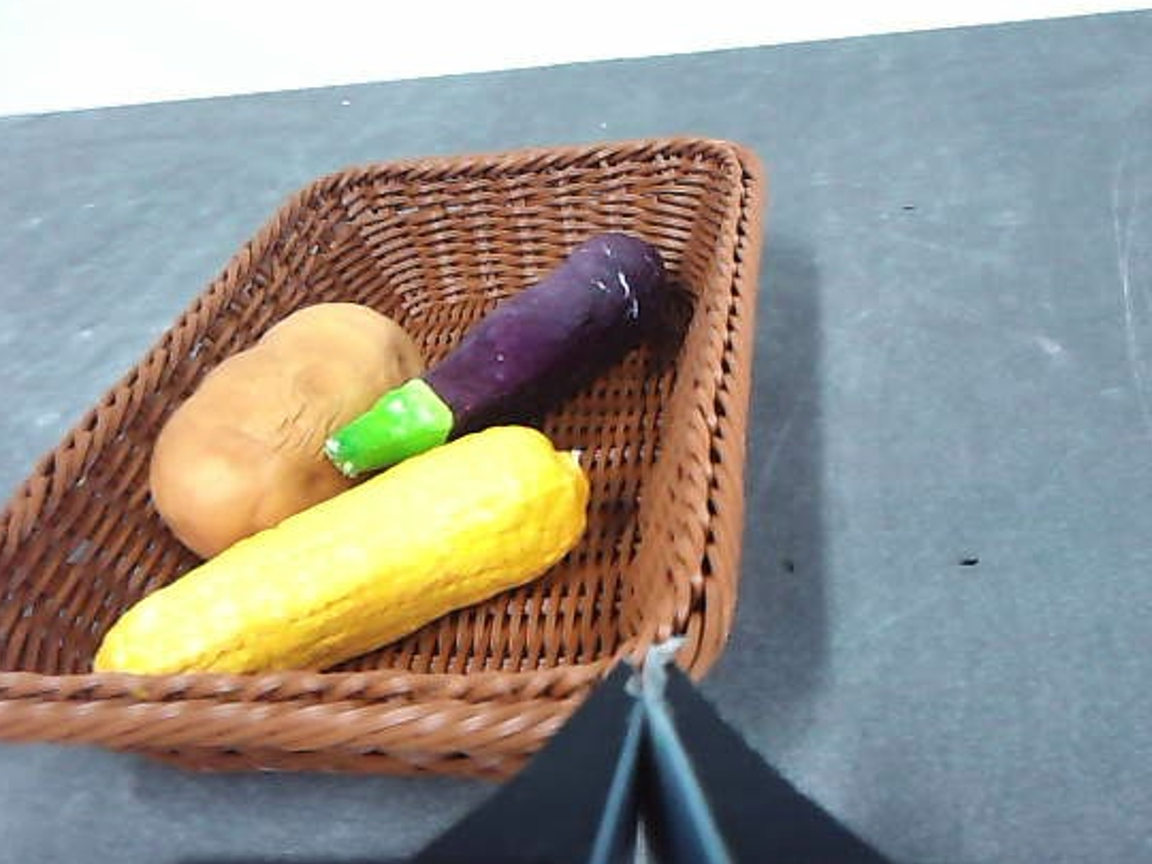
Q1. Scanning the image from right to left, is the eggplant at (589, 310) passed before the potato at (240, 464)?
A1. yes

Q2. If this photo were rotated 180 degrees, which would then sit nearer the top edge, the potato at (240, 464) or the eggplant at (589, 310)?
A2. the potato

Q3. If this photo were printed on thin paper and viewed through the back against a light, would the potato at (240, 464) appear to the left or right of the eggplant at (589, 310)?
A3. right

